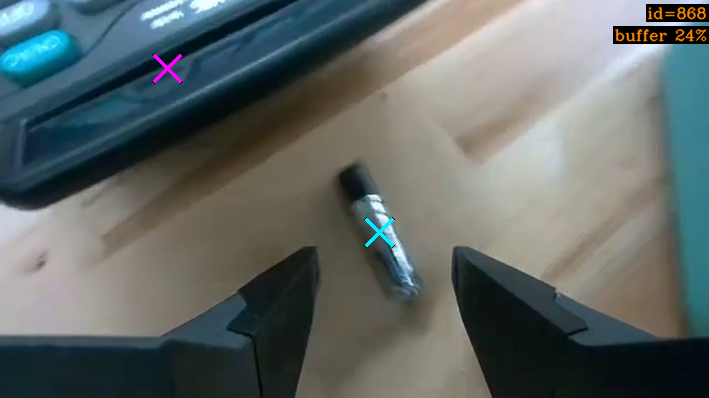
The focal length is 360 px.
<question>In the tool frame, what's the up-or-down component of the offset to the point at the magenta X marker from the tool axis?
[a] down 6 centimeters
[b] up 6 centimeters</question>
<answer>[b]</answer>
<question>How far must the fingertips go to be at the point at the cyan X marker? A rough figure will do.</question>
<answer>1 centimeter</answer>
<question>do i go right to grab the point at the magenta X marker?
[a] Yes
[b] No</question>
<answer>[b]</answer>
